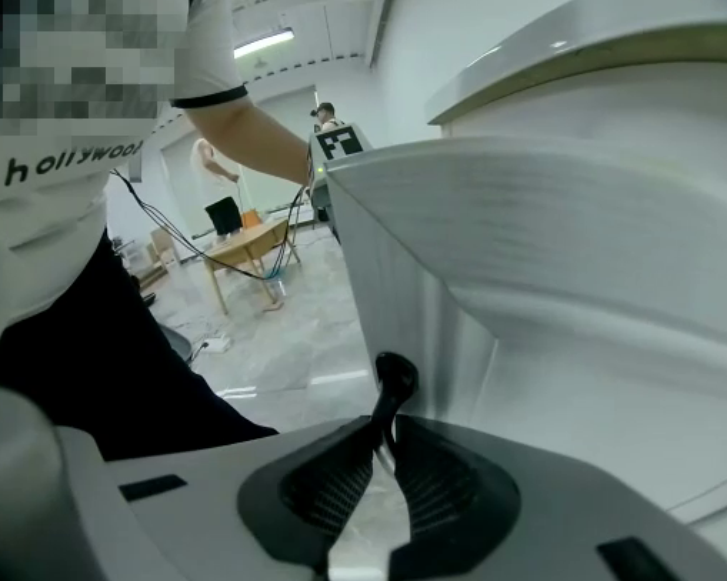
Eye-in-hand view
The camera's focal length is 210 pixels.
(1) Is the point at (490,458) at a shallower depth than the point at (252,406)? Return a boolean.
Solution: True
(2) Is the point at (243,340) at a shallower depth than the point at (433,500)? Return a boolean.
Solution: False
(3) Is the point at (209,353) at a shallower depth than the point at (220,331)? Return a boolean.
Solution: True
